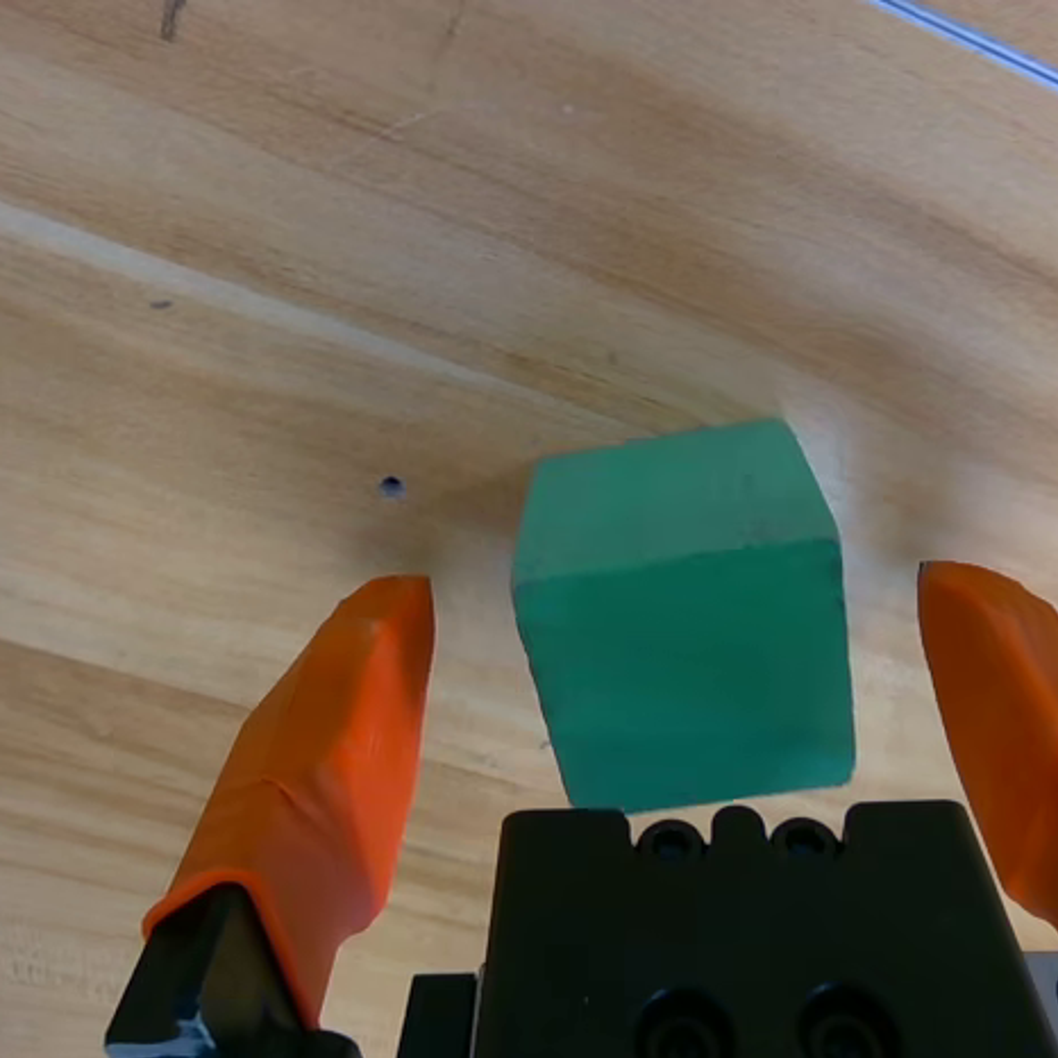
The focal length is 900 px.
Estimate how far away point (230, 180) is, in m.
0.12
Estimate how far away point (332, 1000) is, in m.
0.21
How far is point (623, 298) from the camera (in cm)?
13.3
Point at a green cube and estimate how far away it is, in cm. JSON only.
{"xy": [682, 611], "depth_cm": 11.1}
